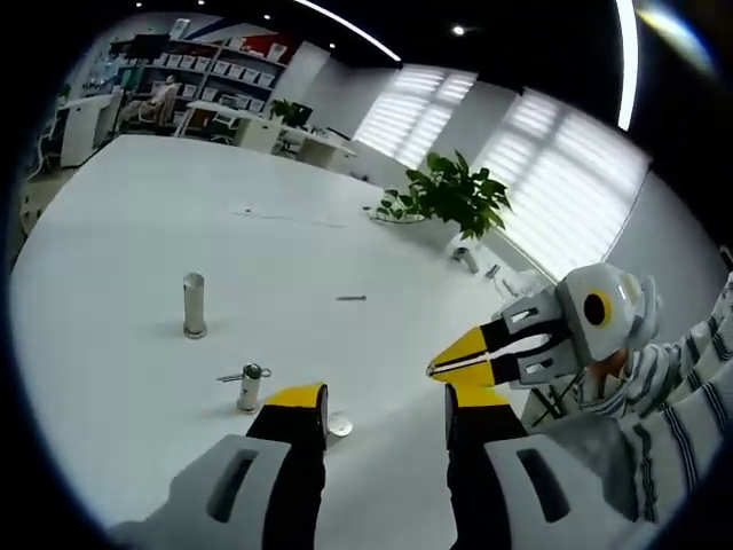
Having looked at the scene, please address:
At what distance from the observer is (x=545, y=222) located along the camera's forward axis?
6.286 ft

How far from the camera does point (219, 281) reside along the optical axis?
9.86 inches

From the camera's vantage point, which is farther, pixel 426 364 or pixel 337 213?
pixel 337 213

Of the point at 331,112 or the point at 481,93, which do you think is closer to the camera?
the point at 481,93

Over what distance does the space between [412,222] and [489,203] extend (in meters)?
0.300

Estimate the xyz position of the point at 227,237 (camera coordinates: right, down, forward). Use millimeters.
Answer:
(-245, -65, 319)

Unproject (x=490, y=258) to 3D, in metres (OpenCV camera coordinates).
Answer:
(0.712, -0.135, 1.476)

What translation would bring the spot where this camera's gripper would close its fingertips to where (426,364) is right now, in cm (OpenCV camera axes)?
(6.1, 6.8, 21.9)

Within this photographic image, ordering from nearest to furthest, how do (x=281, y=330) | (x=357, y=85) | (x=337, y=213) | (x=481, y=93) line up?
(x=281, y=330), (x=337, y=213), (x=481, y=93), (x=357, y=85)

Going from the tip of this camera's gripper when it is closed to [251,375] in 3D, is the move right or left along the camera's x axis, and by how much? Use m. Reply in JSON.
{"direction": "left", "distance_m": 0.090}

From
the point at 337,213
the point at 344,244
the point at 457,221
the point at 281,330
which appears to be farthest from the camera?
the point at 457,221

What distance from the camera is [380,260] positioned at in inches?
21.36

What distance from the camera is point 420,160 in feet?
9.481

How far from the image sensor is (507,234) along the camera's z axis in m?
2.176

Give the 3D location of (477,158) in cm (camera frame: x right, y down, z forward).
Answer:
(106.6, -135.8, 233.8)

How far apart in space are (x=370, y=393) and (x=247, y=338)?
0.145m

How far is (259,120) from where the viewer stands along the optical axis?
1992mm

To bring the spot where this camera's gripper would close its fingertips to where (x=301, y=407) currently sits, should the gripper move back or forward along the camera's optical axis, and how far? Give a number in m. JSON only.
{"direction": "back", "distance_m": 0.036}

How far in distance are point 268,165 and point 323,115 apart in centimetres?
485.7

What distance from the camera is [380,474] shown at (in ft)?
0.552

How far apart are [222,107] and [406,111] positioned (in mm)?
2633

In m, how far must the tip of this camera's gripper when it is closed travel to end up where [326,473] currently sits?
0.121

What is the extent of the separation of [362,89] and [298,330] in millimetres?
4973

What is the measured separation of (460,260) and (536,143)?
6.876 ft

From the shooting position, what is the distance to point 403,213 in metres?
0.781

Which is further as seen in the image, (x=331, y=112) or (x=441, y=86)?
(x=331, y=112)

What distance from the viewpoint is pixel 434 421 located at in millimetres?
253
